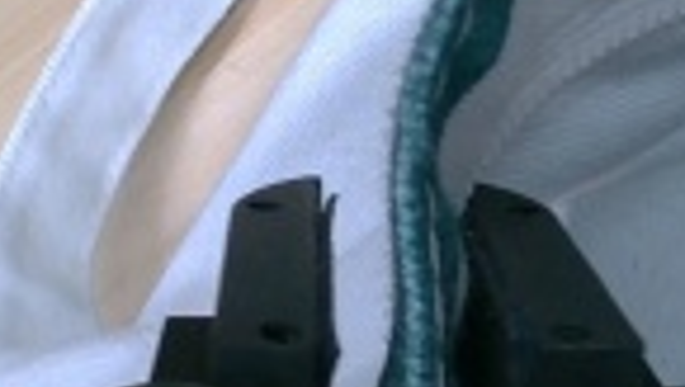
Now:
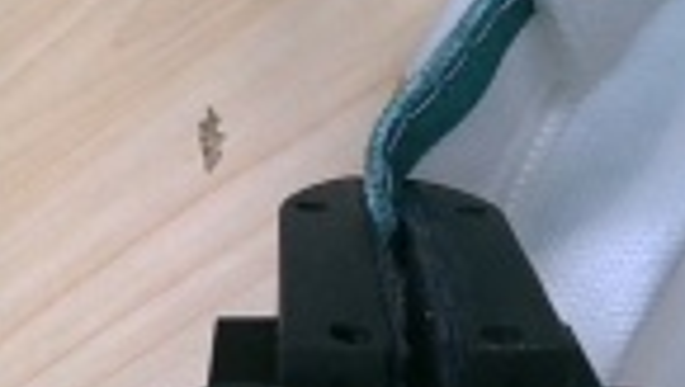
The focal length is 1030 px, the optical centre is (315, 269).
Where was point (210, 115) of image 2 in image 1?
out of view
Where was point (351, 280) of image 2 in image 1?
on the gripper
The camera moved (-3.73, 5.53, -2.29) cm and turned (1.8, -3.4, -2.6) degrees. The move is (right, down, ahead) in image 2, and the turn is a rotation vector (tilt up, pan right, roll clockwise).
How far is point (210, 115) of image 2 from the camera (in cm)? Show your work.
In image 1: out of view, so can't triangulate
Depth by eye ~ 23.9 cm
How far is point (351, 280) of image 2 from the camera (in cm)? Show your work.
In image 1: it moves with the camera, so can't triangulate
Depth by eye ~ 9.5 cm
